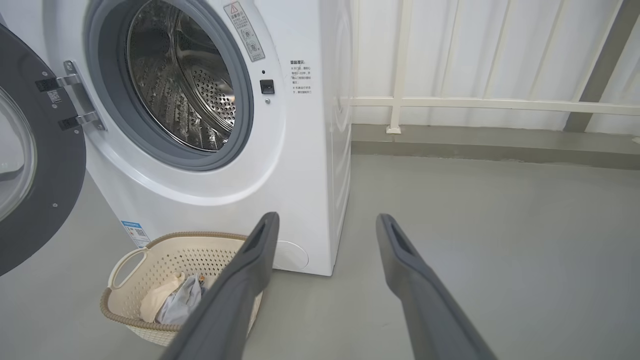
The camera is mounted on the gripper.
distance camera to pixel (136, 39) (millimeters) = 497
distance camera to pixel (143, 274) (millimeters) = 538
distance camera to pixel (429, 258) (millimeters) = 641
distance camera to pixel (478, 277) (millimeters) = 578
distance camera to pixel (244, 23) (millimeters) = 352
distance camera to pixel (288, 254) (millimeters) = 573
